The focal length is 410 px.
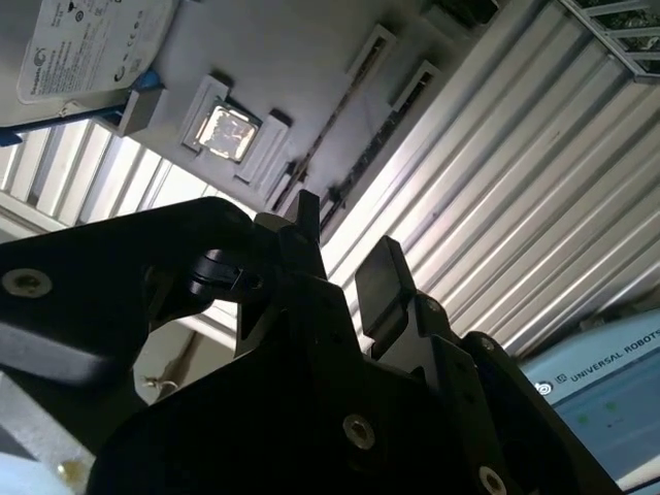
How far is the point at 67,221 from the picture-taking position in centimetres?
33.9

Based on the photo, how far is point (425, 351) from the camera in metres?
0.097

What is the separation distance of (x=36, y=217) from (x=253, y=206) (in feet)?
0.611

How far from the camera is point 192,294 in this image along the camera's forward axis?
0.095 m

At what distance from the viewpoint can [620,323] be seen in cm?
33.4

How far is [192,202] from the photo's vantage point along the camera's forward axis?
0.104m

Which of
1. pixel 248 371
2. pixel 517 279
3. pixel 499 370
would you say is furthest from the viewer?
pixel 517 279

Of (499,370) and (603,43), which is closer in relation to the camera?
(499,370)

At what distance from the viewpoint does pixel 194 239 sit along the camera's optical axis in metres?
0.094

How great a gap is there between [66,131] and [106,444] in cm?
32.4

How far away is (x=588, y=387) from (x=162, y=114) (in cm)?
41.7

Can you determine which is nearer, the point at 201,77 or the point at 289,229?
the point at 289,229

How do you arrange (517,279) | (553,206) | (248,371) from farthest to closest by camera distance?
(517,279), (553,206), (248,371)

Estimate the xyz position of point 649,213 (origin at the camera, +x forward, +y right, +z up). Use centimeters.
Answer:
(31.9, 25.3, 2.6)

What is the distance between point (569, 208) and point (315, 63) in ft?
0.736

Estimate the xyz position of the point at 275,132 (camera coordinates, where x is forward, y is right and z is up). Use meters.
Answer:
(0.284, -0.037, 0.080)

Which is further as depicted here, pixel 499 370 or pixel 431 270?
pixel 431 270

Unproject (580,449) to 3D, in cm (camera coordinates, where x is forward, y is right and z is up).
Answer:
(8.5, 5.3, -4.2)

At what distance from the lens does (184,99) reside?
0.930 feet

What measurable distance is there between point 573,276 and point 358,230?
190 millimetres

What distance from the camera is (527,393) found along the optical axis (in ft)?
0.317

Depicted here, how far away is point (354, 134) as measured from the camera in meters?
0.290

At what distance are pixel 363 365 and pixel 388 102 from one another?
23.9cm
